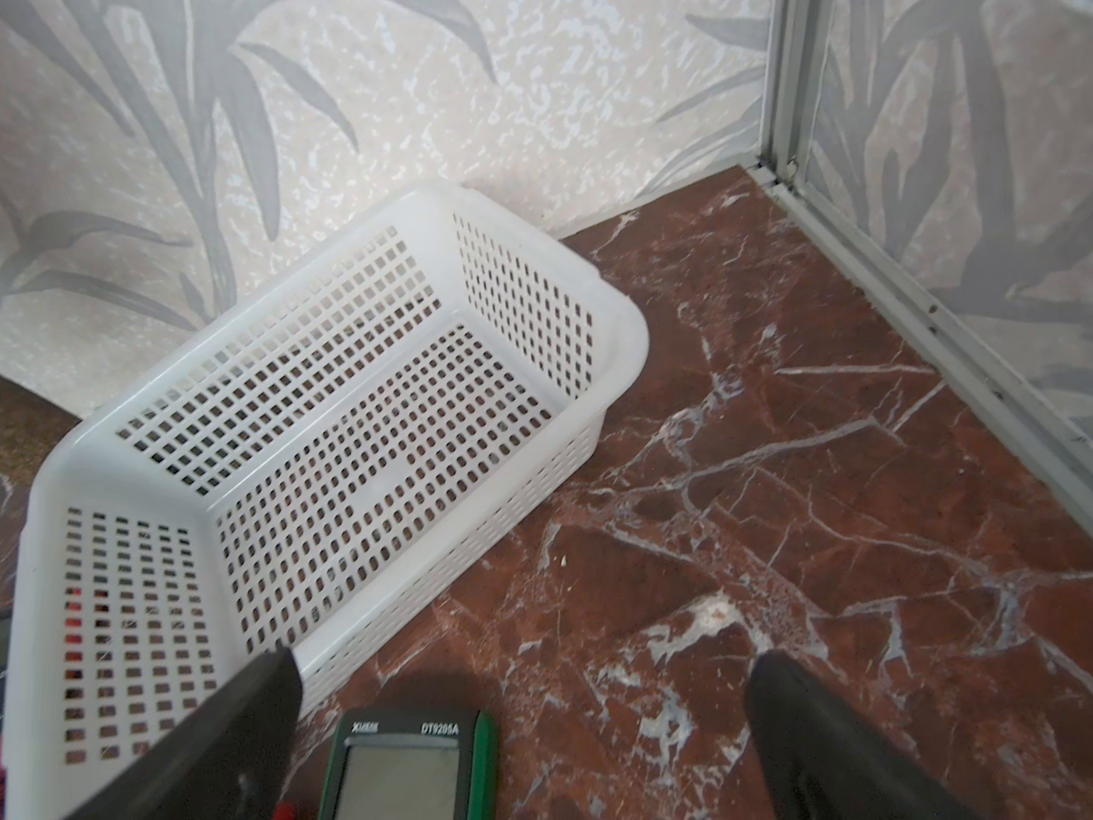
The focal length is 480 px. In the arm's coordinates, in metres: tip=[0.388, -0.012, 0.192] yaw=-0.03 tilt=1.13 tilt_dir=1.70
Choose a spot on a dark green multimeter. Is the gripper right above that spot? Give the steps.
Dark green multimeter: pixel (414, 759)
Going straight down, the gripper lands at: (639, 739)
Offset right in the image ≈ -0.108 m
Offset up in the image ≈ -0.008 m
Image right, in the arm's axes = (cos(yaw), sin(yaw)) = (cos(-0.03), sin(-0.03)) = (1.000, -0.030)
Image up, in the arm's axes = (-sin(yaw), cos(yaw)) = (0.030, 1.000)
Move = offset right * image right + offset up * image up = -0.108 * (1.000, -0.030) + (-0.008) * (0.030, 1.000) = (-0.108, -0.005) m
Target = tip + move = (0.388, -0.012) + (-0.108, -0.005) = (0.280, -0.017) m
Distance to move = sqrt((-0.108)^2 + (-0.005)^2) = 0.108 m
Lined up (within 0.02 m)? 0.108 >= 0.02, so no
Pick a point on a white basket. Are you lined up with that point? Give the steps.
White basket: pixel (286, 490)
Going straight down, the gripper lands at: (639, 739)
Offset right in the image ≈ -0.255 m
Offset up in the image ≈ 0.156 m
Image right, in the arm's axes = (cos(yaw), sin(yaw)) = (cos(-0.03), sin(-0.03)) = (1.000, -0.030)
Image up, in the arm's axes = (-sin(yaw), cos(yaw)) = (0.030, 1.000)
Move = offset right * image right + offset up * image up = -0.255 * (1.000, -0.030) + 0.156 * (0.030, 1.000) = (-0.250, 0.164) m
Target = tip + move = (0.388, -0.012) + (-0.250, 0.164) = (0.138, 0.152) m
Distance to move = sqrt((-0.250)^2 + 0.164^2) = 0.299 m
Lined up (within 0.02 m)? 0.299 >= 0.02, so no
